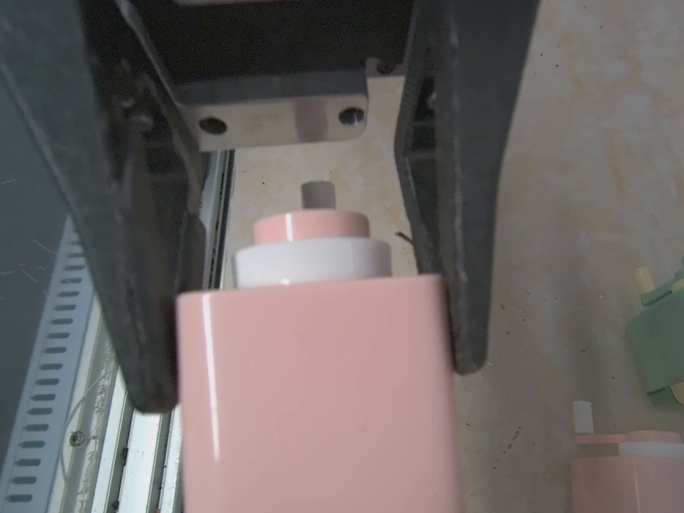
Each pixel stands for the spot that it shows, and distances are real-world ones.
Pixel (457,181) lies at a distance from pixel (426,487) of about 51 mm.
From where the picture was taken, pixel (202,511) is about 70 mm away.
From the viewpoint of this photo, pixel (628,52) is 401 mm away.
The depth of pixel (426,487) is 70 mm.
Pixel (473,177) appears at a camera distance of 76 mm.
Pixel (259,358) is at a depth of 72 mm.
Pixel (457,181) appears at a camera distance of 77 mm.
